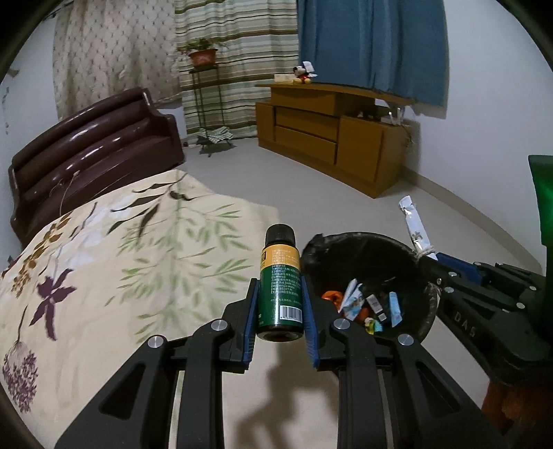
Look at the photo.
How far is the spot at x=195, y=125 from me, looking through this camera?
about 2107 millimeters
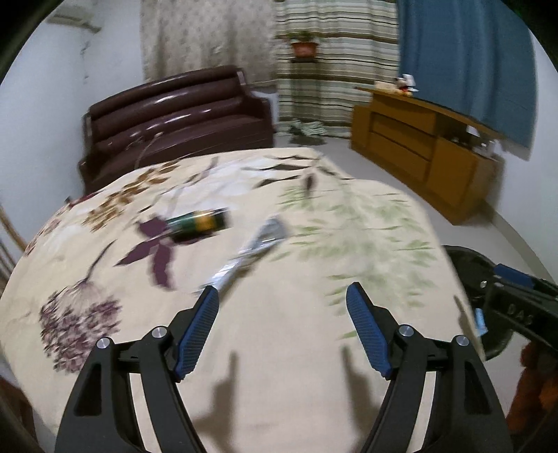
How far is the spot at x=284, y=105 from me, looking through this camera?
about 2206 millimeters
